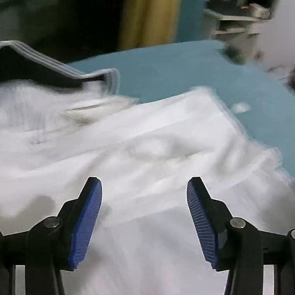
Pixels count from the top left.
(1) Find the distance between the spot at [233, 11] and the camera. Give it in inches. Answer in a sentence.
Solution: From where the picture was taken, the spot at [233, 11] is about 39.5 in away.
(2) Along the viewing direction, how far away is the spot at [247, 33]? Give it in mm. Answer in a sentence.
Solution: The spot at [247, 33] lies at roughly 1236 mm from the camera.
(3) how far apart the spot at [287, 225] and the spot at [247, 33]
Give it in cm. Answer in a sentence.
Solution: The 3D distance between the spot at [287, 225] and the spot at [247, 33] comes to 146.2 cm.
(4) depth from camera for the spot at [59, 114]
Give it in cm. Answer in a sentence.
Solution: Measured from the camera, the spot at [59, 114] is 24.0 cm away.
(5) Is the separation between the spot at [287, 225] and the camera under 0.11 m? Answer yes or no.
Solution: no
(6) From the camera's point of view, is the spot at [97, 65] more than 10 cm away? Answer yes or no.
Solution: yes
